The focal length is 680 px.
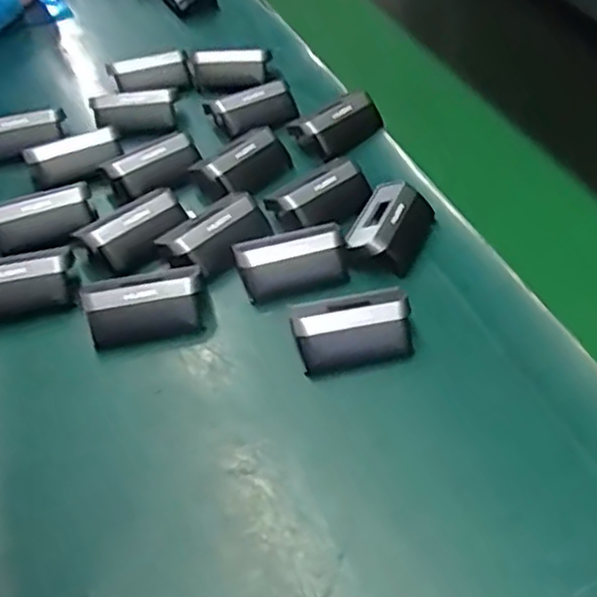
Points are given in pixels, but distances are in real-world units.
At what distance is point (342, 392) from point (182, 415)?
9.3cm

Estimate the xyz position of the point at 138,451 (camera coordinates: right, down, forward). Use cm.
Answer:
(-8.8, 8.7, 39.9)

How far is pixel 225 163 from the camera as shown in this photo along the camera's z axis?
0.548m

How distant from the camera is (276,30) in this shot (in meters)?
0.748

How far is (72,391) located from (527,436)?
276mm

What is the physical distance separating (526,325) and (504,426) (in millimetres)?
81

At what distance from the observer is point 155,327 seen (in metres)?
0.455

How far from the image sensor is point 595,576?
0.306m

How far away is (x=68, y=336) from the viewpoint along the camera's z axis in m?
0.469

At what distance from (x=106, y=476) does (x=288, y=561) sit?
0.118m

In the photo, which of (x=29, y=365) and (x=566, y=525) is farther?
(x=29, y=365)

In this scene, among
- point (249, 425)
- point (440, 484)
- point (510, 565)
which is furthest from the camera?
point (249, 425)

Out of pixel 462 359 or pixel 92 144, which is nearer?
pixel 462 359

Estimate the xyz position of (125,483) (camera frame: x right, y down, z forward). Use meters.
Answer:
(-0.093, 0.102, 0.385)

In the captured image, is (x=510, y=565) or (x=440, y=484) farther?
(x=440, y=484)

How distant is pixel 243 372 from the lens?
17.00 inches

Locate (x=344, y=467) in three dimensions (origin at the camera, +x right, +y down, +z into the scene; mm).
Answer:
(26, 93, 370)

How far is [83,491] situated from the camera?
384 mm

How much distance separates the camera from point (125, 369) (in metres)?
0.447

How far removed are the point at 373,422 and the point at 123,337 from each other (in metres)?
0.172

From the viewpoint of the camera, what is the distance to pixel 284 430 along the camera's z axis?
39.2cm

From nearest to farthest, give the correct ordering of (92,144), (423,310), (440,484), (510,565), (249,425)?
1. (510,565)
2. (440,484)
3. (249,425)
4. (423,310)
5. (92,144)

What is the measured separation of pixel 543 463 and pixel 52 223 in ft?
1.282
